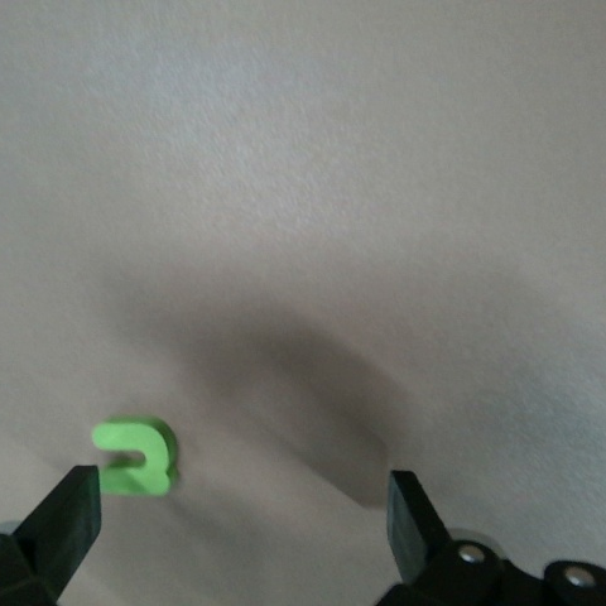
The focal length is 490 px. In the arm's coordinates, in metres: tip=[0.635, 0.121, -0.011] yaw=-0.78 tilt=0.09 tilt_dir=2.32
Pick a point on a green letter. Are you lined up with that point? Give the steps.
Green letter: at (162, 456)
Going straight down, the gripper lands at: (244, 493)
Gap right in the image ≈ -0.025 m
Gap up in the image ≈ 0.016 m
Image right, in the arm's axes = (cos(yaw), sin(yaw)) = (cos(-0.78), sin(-0.78)) = (0.711, -0.703)
Image up, in the arm's axes = (-sin(yaw), cos(yaw)) = (0.703, 0.711)
Move = gap right × image right + gap up × image up = -0.025 × (0.711, -0.703) + 0.016 × (0.703, 0.711) = (-0.007, 0.029) m
Target = tip + move = (0.635, 0.121) + (-0.007, 0.029) = (0.628, 0.150) m
Distance to move = √((-0.007)² + 0.029²) = 0.030 m
Lined up (within 0.02 m)? 0.030 ≥ 0.02, so no
